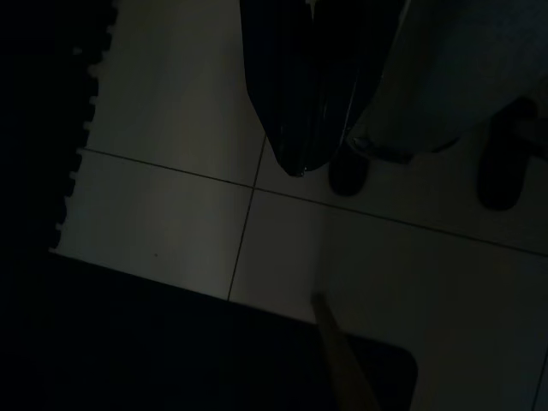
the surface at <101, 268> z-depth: 781mm
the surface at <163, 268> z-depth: 752mm
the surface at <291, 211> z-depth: 703mm
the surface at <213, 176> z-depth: 730mm
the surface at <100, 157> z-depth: 775mm
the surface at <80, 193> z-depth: 782mm
